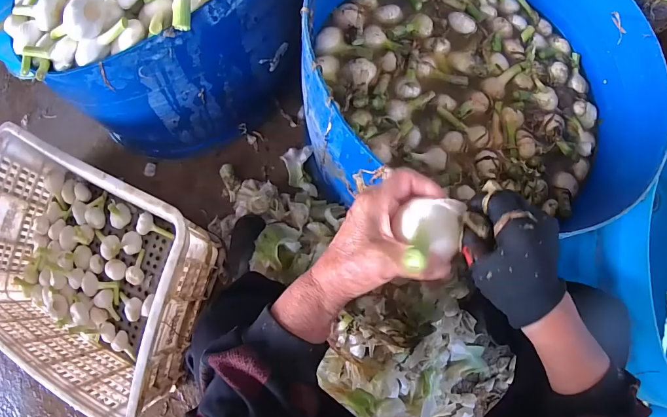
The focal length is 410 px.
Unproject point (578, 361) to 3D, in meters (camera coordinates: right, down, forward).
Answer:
(0.194, 0.126, 0.266)

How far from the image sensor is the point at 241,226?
81.8 cm

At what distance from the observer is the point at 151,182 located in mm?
869

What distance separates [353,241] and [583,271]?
0.473 meters

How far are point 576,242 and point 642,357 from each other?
234 mm

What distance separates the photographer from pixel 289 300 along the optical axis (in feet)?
1.045

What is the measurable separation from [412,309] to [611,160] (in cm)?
46.0

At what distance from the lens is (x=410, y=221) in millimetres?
309

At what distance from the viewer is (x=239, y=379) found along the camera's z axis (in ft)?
0.955

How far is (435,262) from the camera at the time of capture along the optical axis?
0.989 ft

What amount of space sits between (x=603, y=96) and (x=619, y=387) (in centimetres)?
63.6

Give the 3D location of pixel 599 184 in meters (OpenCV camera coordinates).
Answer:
(0.465, -0.052, 0.603)

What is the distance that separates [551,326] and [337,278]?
17.5 cm

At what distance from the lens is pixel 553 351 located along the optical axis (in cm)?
27.7

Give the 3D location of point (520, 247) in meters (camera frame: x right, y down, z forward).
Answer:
(0.133, 0.027, 0.265)

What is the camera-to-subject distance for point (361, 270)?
11.88 inches

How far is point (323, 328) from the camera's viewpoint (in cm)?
32.2
